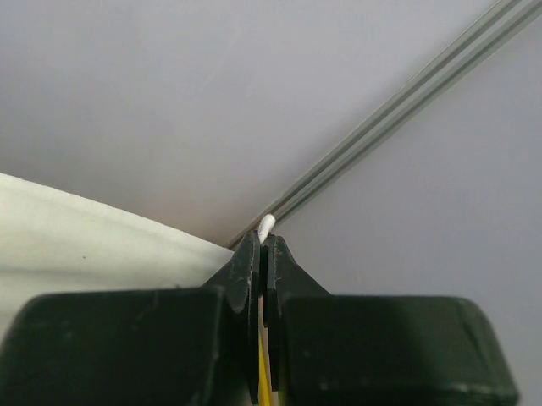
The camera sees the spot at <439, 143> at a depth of 43.2 cm.
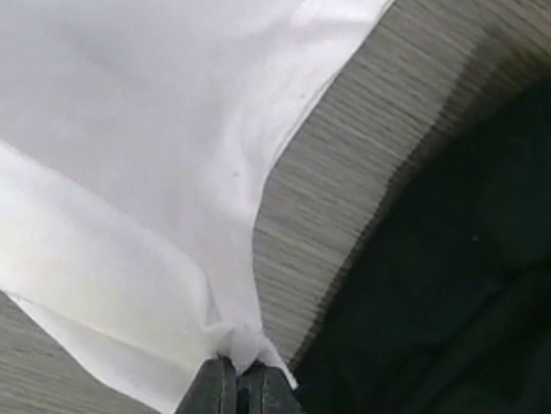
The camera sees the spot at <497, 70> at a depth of 23.3 cm.
